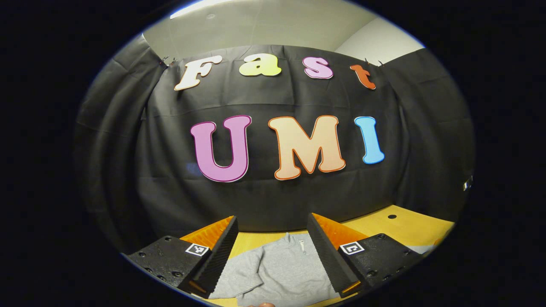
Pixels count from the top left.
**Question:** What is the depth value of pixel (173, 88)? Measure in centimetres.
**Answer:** 58.1 centimetres from the camera.

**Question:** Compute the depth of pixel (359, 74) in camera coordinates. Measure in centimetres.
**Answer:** It's 65.4 centimetres away.

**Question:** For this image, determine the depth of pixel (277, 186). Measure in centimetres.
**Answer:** Estimated at 57.5 centimetres.

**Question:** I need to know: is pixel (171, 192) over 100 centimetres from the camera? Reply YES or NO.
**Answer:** NO

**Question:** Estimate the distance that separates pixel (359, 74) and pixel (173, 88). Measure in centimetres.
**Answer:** Looks like 124.7 centimetres.

